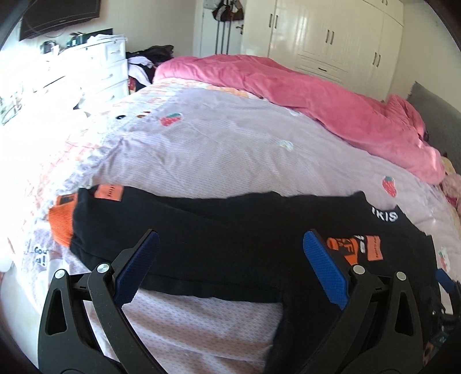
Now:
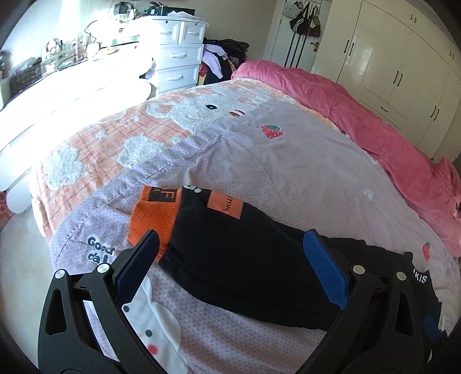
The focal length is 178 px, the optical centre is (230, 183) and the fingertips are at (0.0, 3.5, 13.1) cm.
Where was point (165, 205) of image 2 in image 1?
[67, 205]
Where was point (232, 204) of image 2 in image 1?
[113, 190]
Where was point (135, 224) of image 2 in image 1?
[53, 224]
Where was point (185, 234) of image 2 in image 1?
[79, 222]
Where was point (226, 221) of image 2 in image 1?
[109, 204]
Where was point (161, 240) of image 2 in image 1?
[67, 231]
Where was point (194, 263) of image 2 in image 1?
[86, 242]
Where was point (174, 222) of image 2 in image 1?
[72, 214]
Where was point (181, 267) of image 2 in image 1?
[81, 249]
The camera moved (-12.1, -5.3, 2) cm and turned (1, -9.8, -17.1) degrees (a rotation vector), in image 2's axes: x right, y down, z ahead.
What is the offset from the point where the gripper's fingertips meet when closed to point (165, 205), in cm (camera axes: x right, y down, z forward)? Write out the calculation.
Match in image 1: (67, 205)
Lens distortion: too large to triangulate
Depth by eye: about 18.0 cm
Right of the camera: about -6.9 cm
Down from the camera: about 2.4 cm
Offset = (right, down, depth) - fingertips = (-6.9, 2.4, 18.0) - (0.0, 3.5, 13.1) = (-6.9, -1.1, 4.9) cm
Between the fingers? no
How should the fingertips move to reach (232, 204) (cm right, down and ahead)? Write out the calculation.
Match in image 1: (113, 190)
Lens distortion: too large to triangulate
Depth by eye: about 20.8 cm
Right of the camera = (x - centre x) * depth / focal length = (232 - 230) * 20.8 / 178 = 0.2 cm
Down from the camera = (y - centre y) * depth / focal length = (204 - 183) * 20.8 / 178 = 2.5 cm
Offset = (right, down, depth) - fingertips = (0.2, 2.5, 20.8) - (0.0, 3.5, 13.1) = (0.2, -1.0, 7.7) cm
Between the fingers? no
